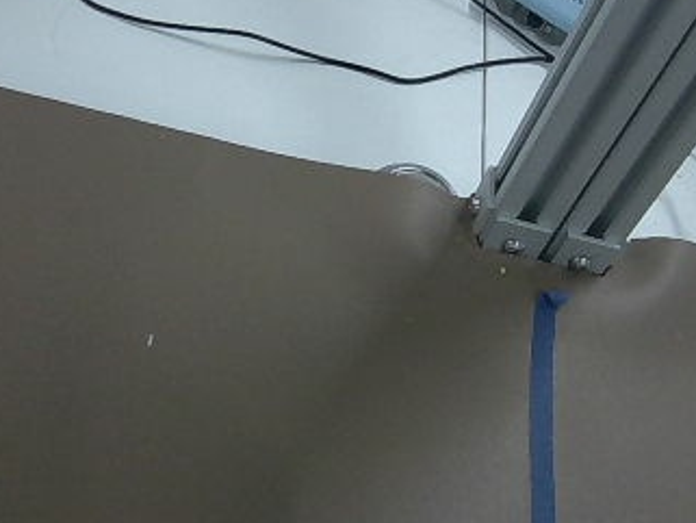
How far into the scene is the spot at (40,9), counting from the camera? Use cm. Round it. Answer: The estimated depth of the spot at (40,9) from the camera is 63 centimeters.
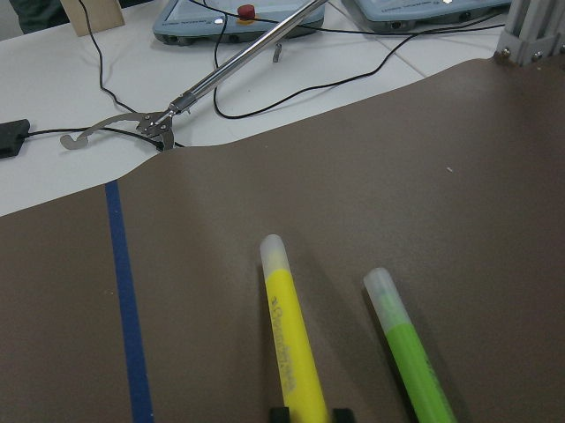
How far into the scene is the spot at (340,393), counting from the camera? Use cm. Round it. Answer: The estimated depth of the spot at (340,393) from the camera is 20 centimeters.
